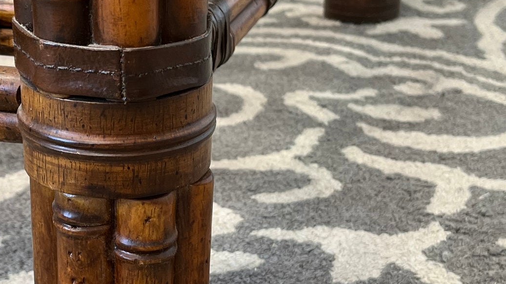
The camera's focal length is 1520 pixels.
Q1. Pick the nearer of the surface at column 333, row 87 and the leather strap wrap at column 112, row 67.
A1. leather strap wrap at column 112, row 67

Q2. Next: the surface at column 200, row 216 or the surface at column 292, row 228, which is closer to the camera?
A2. surface at column 200, row 216

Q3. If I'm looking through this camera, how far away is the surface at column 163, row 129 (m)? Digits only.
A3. 0.743

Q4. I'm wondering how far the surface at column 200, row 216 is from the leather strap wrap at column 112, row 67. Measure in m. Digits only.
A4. 0.091

